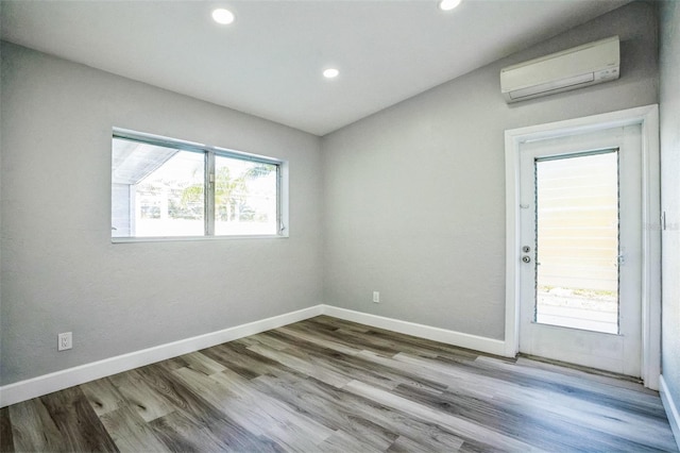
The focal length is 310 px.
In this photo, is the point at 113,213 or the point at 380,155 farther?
the point at 380,155

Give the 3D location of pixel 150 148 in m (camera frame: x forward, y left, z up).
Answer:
(2.98, 1.80, 0.74)

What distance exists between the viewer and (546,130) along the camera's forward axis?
275cm

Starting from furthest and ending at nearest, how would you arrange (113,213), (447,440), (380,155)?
1. (380,155)
2. (113,213)
3. (447,440)

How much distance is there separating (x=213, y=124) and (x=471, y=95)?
8.81ft

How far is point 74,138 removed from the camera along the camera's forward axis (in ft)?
8.09

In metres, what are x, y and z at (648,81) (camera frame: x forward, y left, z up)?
(2.36, -2.32, 1.09)

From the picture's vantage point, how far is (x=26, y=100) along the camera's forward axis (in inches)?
88.7

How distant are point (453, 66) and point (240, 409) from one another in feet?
11.2

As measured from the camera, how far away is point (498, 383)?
2432 mm

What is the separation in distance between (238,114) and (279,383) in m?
2.80

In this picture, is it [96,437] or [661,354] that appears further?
[661,354]

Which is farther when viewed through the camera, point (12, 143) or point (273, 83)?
point (273, 83)

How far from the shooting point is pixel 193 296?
3.14 metres

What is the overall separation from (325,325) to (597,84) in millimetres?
3598

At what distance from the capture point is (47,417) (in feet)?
6.65

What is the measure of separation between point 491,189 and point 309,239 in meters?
2.38

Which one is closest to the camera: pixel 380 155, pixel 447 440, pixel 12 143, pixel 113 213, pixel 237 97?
pixel 447 440

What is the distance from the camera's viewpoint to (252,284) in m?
3.66

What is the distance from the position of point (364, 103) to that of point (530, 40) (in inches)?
65.4

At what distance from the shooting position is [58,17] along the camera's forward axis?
79.3 inches

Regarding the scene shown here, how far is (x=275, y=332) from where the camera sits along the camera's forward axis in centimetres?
372

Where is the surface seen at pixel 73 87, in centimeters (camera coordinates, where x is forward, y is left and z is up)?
(246, 209, 109)
